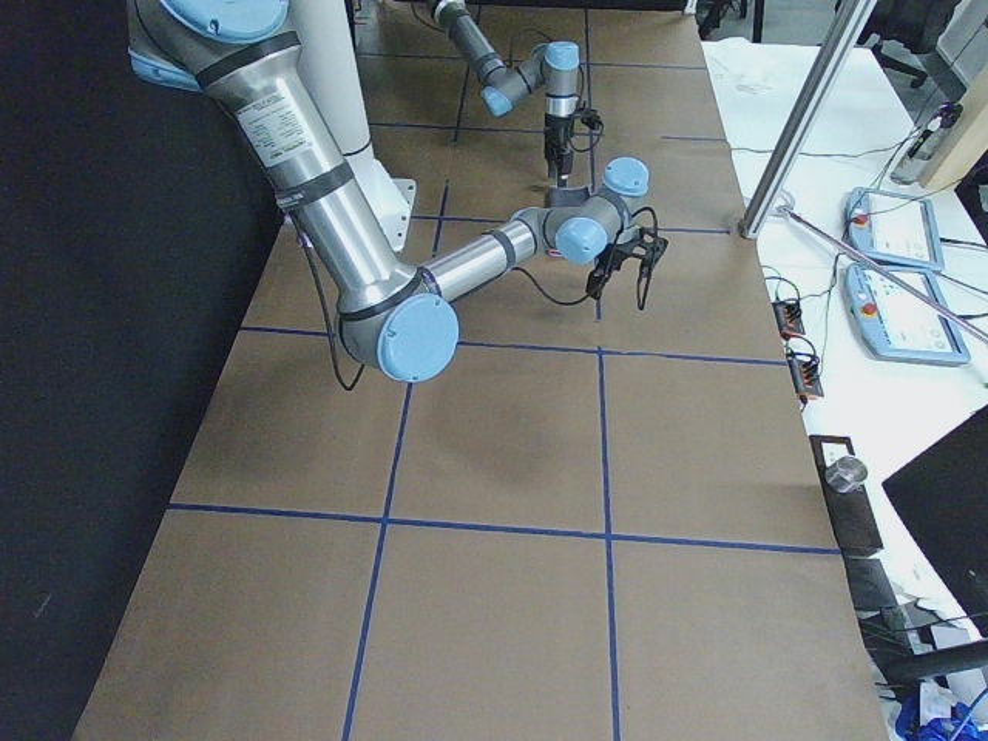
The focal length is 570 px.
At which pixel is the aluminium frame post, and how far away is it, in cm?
(845, 30), 102.6 cm
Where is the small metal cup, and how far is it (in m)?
(848, 474), 1.084 m
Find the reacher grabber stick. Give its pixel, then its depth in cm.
(784, 204), 165.5 cm
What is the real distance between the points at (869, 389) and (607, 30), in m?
1.544
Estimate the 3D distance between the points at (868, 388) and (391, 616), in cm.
114.9
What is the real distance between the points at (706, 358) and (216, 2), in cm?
105.0
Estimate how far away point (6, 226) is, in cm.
73.2
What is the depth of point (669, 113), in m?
1.770
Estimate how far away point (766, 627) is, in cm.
92.0
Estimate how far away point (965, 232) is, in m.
1.611
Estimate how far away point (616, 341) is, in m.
1.254
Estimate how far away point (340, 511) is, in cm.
103.2
